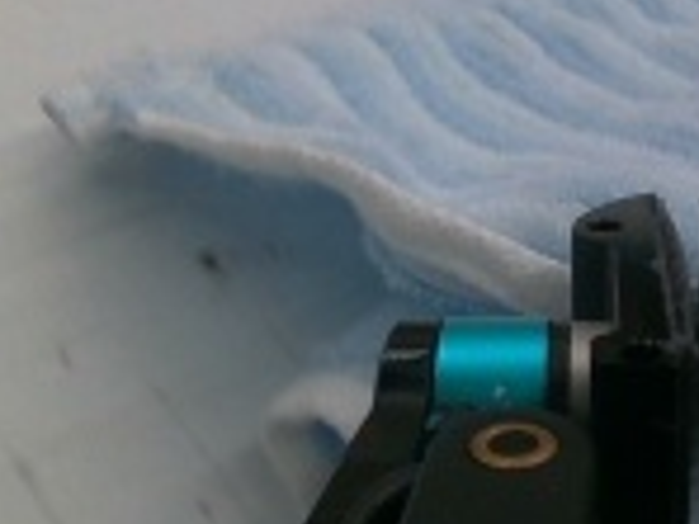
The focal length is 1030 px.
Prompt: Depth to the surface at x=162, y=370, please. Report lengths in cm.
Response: 16.1 centimetres.

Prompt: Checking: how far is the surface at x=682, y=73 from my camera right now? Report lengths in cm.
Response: 20.1 centimetres.

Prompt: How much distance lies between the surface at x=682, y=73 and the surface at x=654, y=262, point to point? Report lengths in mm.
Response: 125 millimetres.

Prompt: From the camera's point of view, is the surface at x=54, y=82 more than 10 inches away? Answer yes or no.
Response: No.

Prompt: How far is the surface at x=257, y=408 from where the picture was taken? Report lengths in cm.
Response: 15.8 centimetres.

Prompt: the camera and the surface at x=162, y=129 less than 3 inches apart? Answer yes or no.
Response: No.

